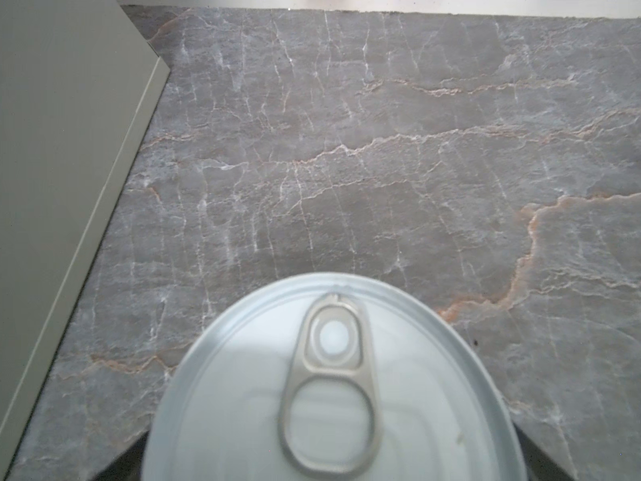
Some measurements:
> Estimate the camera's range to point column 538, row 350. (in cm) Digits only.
10.8
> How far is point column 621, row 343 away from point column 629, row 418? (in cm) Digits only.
2.5
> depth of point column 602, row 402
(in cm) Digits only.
10.1
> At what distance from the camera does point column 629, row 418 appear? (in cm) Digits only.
9.9
